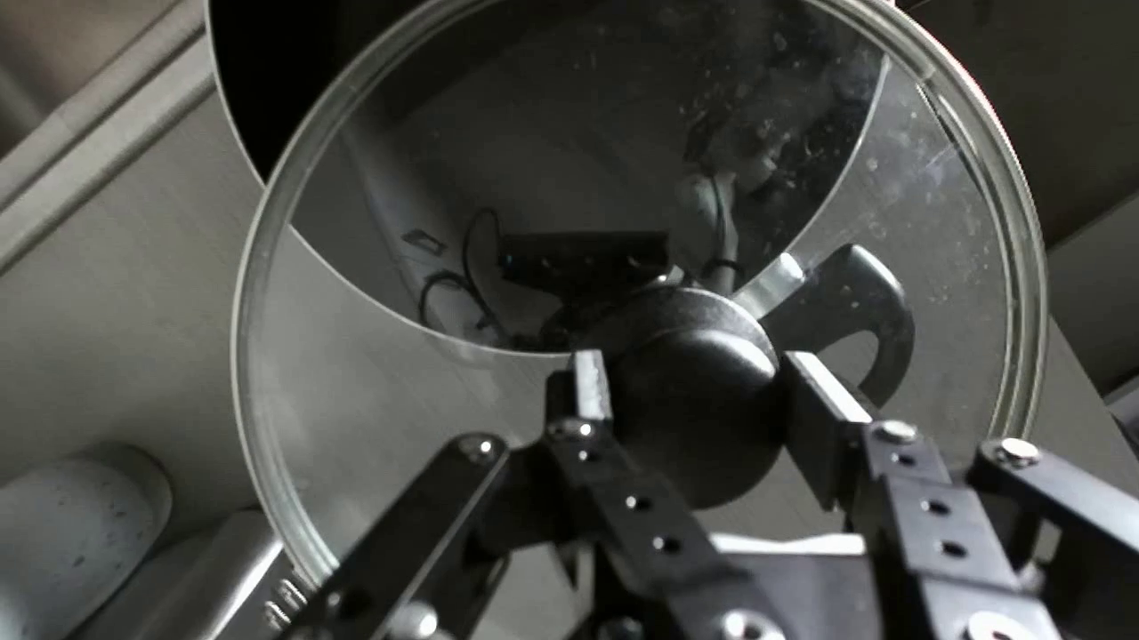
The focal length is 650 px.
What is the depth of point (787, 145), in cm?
20.5
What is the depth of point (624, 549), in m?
0.088
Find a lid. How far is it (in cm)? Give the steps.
Location: (730, 136)
Opposite edges: (235, 316), (1020, 171)
Size in pixels = √((1020 - 235)² + (316 - 171)²) = 798 px
Physical size ≈ 24.8 cm
Distance = focal length · physical size / size in pixels = 650 · 24.8 / 798 = 20.2 cm
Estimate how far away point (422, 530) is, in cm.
9.7
